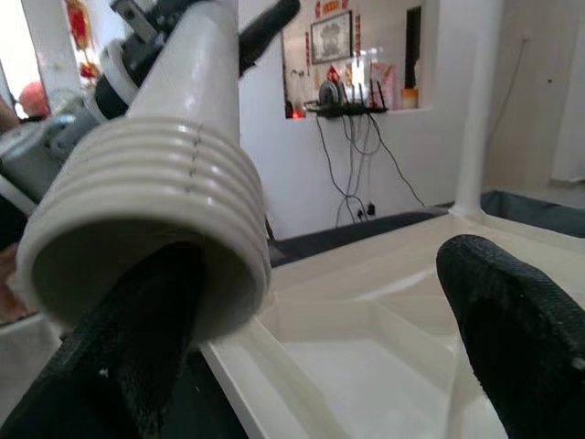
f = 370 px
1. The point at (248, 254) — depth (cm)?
7.9 cm
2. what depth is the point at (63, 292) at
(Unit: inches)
3.2 in
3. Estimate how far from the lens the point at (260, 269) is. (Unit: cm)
8.2 cm
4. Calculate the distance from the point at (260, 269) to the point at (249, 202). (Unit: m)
0.016 m
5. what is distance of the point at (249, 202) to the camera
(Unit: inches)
3.4 in
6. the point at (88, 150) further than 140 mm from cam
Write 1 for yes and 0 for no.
0
